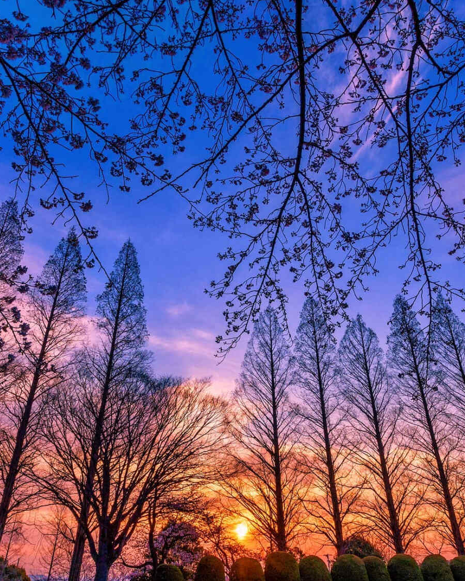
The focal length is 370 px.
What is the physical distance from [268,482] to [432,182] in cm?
1178

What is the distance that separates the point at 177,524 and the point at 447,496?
907 cm

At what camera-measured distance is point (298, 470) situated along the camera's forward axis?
41.8 ft

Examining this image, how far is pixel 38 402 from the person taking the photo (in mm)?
11117

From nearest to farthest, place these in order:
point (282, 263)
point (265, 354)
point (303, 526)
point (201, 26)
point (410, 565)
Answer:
point (201, 26) → point (282, 263) → point (410, 565) → point (303, 526) → point (265, 354)

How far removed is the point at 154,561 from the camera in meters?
10.7

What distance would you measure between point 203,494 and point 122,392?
14.0 ft

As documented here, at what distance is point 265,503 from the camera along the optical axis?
40.1 feet

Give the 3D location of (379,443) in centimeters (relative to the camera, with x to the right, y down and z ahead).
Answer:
(516, 538, 1308)

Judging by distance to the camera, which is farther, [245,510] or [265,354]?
[265,354]

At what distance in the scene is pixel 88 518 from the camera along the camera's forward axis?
9.75 meters

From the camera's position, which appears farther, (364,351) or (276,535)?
(364,351)

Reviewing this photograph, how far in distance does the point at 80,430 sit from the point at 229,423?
15.5 ft

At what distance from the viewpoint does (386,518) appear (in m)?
12.1

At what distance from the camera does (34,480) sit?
9740 millimetres

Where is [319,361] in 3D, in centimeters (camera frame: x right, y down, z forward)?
(348, 285, 1479)

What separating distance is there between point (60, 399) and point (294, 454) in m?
7.89

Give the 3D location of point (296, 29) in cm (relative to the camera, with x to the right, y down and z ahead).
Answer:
(46, -187, 267)

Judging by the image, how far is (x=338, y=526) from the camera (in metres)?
11.8

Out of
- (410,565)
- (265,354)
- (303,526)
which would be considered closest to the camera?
(410,565)

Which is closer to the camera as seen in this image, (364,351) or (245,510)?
(245,510)

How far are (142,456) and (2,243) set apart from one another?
7779mm

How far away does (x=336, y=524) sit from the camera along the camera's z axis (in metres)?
11.8
